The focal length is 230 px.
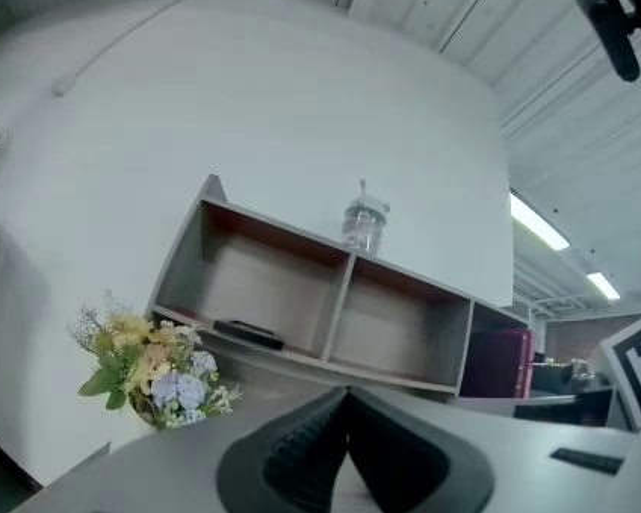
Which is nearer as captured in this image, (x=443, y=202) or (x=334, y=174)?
(x=334, y=174)

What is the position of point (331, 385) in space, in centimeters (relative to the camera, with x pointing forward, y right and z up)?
(47.2, 2.2, -29.2)

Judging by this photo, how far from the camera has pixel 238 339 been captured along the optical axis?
1.118ft

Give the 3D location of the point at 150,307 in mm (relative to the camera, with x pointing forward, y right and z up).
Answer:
(334, -287, -81)

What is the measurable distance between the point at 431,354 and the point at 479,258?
0.39 m

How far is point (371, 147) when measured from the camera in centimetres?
68.8

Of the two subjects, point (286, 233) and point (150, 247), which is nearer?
point (286, 233)

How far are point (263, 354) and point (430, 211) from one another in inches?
24.51

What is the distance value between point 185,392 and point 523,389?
0.71 m

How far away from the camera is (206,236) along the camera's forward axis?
0.48 meters

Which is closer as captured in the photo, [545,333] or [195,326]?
[195,326]

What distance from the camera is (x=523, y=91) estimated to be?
1.04 metres

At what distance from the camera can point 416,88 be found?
2.832ft

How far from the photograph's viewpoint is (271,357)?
46.6 cm

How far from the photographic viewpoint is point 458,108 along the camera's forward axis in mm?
904

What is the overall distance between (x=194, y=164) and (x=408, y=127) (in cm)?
72.7

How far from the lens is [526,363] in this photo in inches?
15.95
